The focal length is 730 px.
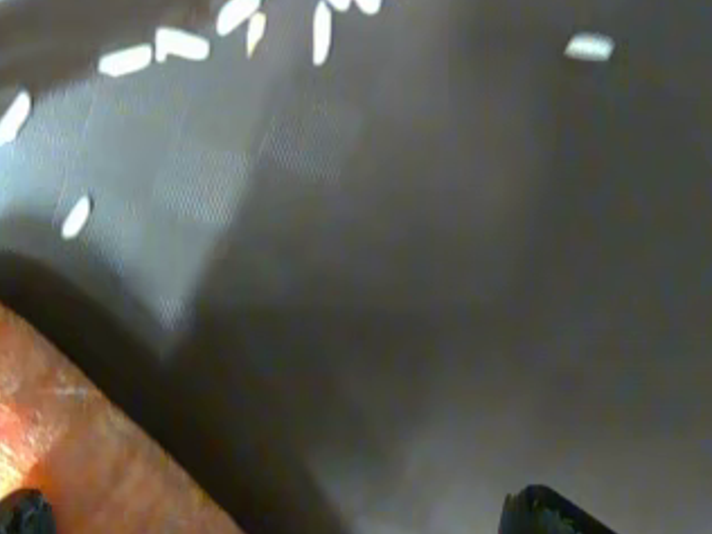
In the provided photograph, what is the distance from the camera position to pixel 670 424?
5.12 inches

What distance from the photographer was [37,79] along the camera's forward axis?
9.9 centimetres

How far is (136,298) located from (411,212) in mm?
44

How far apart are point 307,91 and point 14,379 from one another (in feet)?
0.186

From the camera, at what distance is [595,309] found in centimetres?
12.2

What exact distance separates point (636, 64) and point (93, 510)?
0.328 ft

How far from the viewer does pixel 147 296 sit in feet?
0.360

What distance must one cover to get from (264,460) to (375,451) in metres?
0.018

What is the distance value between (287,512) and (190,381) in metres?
0.029

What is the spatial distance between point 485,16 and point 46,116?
0.212 feet

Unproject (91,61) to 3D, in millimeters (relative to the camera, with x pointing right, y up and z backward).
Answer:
(-37, 29, -100)

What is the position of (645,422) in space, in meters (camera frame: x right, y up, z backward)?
(0.048, -0.026, -0.129)

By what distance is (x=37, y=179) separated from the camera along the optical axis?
10.3 centimetres

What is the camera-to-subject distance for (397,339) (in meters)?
0.118

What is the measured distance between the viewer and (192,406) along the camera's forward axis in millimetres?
116

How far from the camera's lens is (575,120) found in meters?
0.114

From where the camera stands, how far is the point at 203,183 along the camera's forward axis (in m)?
0.107

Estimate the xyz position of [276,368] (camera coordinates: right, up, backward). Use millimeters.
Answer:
(-13, -16, -116)
